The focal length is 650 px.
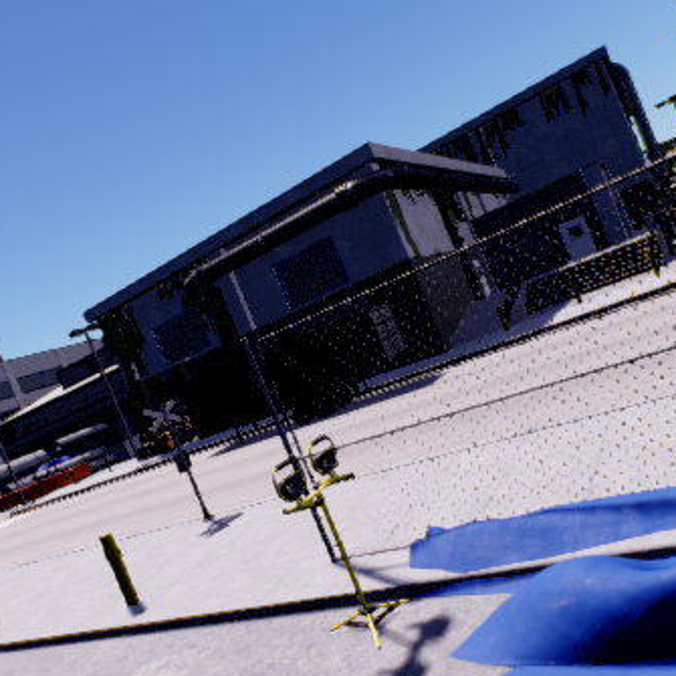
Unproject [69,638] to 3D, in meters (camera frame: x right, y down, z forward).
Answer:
(-4.20, 4.70, 9.36)

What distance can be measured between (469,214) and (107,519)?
32144mm

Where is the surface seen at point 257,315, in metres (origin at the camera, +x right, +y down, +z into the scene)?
(-4.79, -1.20, 36.99)

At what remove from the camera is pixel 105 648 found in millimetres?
8522

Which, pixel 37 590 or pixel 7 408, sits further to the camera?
pixel 7 408

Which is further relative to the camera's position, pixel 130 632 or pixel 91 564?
pixel 91 564

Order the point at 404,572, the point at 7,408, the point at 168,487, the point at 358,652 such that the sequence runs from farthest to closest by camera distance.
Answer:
1. the point at 7,408
2. the point at 168,487
3. the point at 404,572
4. the point at 358,652

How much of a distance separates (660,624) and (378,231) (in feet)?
95.8

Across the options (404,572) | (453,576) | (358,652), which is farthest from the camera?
(404,572)

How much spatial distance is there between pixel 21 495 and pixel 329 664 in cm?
5084

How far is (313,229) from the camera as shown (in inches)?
1362

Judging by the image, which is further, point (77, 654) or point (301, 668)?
point (77, 654)

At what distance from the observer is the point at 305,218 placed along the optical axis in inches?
1291

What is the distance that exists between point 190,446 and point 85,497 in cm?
664

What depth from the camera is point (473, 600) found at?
6205 millimetres

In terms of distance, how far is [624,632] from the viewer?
444 cm

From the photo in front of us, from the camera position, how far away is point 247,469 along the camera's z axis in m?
21.4

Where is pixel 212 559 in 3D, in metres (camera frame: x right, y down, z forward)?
(-2.14, 3.77, 10.52)

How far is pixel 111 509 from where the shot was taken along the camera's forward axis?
81.4 ft

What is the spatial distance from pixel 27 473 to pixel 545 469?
188ft

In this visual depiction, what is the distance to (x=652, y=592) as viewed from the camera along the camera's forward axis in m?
4.39

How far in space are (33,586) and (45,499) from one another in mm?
32359

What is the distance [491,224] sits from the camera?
4448 cm
